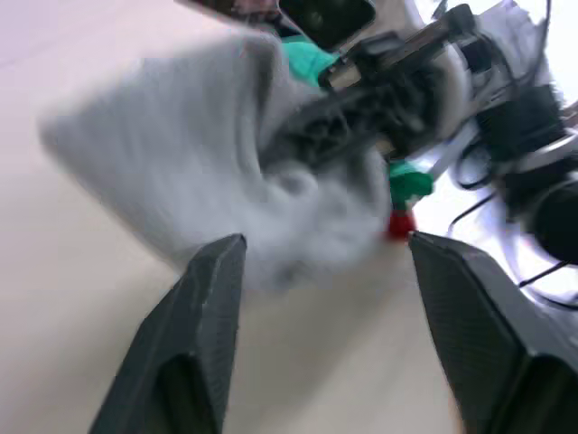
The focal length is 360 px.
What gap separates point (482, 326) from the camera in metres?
0.06

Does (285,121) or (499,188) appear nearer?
(285,121)

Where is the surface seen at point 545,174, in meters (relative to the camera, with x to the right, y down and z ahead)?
(0.188, -0.030, 0.257)

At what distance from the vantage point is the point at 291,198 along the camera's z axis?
0.14 meters

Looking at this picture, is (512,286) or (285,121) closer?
(512,286)

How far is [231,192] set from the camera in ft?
0.42

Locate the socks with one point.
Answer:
(208, 172)

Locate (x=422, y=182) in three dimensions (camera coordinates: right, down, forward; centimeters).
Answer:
(11.0, -2.7, 29.2)

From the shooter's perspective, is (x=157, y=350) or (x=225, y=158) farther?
(x=225, y=158)

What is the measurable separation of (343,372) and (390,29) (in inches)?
7.47

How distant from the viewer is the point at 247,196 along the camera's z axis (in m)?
0.13

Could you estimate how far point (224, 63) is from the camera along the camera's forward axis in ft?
0.41

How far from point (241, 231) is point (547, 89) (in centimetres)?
25.3

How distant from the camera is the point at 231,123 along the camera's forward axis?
133mm

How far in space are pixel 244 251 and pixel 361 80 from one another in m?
0.10

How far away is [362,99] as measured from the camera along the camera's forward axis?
15.0cm

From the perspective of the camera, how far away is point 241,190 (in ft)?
0.43

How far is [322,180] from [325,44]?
89 millimetres
